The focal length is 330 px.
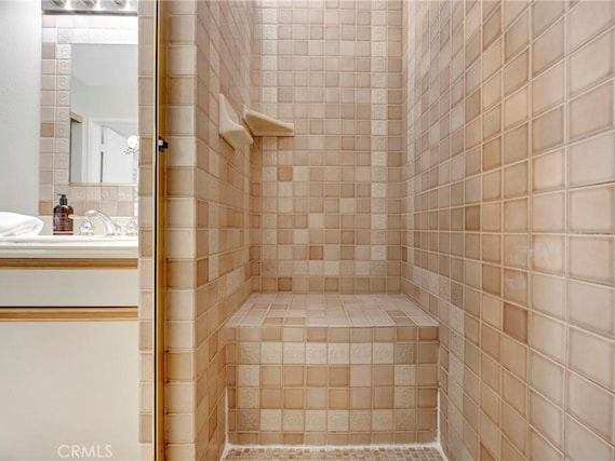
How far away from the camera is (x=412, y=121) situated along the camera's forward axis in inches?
64.3

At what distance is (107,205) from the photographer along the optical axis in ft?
4.37

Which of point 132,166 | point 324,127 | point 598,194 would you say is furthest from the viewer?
point 324,127

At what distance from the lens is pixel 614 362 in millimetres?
483

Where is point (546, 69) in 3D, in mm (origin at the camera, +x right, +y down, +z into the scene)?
(480, -323, 642)

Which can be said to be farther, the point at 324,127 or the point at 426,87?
the point at 324,127

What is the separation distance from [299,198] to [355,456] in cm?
121

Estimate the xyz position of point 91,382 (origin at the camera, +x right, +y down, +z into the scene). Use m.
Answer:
(-0.65, 0.46, 1.02)

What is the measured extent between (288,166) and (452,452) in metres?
1.46

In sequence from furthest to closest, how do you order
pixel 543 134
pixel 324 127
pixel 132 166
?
pixel 324 127 > pixel 132 166 > pixel 543 134

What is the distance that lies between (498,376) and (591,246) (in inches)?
17.0

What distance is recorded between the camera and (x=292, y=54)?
6.03ft

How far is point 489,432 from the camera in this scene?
84 centimetres

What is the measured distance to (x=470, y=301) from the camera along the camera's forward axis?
3.14ft

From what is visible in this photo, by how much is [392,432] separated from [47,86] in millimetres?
1842

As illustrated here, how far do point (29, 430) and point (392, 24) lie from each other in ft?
7.69

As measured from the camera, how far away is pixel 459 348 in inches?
40.4

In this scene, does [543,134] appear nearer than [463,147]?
Yes

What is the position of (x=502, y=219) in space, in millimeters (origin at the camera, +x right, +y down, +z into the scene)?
(483, -27, 795)

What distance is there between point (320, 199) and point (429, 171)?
643 mm

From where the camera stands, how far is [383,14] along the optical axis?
1843 mm

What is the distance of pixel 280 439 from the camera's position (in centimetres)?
122

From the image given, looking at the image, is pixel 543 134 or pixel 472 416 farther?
pixel 472 416
